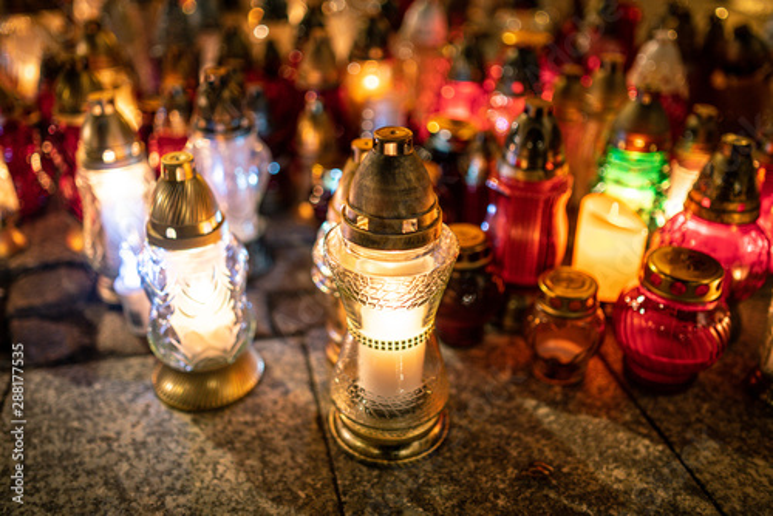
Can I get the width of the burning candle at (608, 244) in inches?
I'd estimate 2.8 in.
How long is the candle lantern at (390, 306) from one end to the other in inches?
I make the candle lantern at (390, 306) about 10.7 in.
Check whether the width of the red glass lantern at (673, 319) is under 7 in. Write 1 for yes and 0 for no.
1
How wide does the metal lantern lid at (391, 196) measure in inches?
About 2.7 in.
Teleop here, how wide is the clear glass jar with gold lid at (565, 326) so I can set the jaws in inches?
2.8 in or so.
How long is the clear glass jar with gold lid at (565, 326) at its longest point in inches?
Probably 4.3 in.
